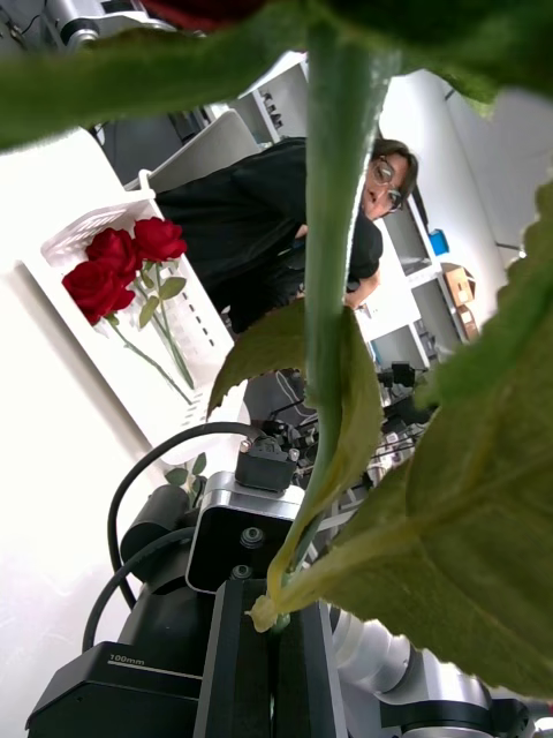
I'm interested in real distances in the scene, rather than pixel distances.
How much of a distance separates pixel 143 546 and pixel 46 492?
0.289m

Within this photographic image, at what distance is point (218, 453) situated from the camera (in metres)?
0.855

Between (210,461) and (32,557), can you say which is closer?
(32,557)

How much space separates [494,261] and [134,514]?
4695 millimetres

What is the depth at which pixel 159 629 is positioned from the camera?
0.184m

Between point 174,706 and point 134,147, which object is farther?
point 134,147

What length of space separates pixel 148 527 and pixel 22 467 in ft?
0.945

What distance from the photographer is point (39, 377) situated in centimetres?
51.5

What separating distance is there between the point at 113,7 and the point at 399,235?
3179mm

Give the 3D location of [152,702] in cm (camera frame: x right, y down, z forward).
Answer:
(-4.0, 11.1, 14.9)

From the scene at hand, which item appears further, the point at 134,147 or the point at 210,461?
the point at 134,147

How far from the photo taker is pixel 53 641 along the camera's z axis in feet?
1.324

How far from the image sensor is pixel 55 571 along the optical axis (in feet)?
1.423

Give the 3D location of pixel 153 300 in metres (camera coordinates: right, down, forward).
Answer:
(-0.200, -0.115, 0.754)

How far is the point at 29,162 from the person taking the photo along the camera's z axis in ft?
2.167

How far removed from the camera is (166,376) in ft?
2.536

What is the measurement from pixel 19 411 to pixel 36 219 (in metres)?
0.302

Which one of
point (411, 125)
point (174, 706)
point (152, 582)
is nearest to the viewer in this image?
point (174, 706)

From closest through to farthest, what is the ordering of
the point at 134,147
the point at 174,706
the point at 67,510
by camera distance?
the point at 174,706, the point at 67,510, the point at 134,147

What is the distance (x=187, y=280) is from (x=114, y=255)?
137 millimetres

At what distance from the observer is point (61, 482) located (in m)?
0.484

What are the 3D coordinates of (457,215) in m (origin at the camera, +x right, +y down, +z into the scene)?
(1.767, -1.484, 4.319)

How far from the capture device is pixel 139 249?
2.313ft
